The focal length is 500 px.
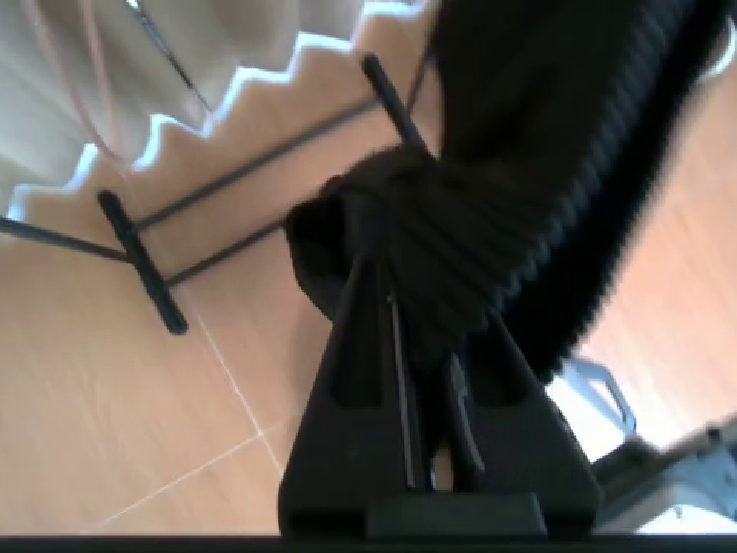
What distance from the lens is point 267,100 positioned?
1.310 metres

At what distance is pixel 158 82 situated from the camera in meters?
1.014

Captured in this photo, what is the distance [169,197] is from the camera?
1.276 meters

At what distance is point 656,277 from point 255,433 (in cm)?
110.9

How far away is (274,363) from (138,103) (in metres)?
0.687

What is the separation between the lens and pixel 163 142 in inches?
50.63

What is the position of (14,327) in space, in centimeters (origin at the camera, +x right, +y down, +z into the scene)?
(-86.8, 12.6, 122.9)

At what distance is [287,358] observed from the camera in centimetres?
126.1

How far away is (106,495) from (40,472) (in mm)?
167

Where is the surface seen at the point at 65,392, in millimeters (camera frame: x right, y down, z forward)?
(-740, 283, 1223)

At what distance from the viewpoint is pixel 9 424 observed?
3.965 feet

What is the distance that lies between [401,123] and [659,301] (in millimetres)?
820

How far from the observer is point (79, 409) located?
122.1cm

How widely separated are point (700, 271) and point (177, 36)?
1.368 m

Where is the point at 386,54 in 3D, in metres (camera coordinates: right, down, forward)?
(0.048, -0.592, 1.337)

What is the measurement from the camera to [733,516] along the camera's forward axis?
0.404m

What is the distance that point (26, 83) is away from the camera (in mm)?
835

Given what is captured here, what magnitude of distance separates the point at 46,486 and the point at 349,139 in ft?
3.713
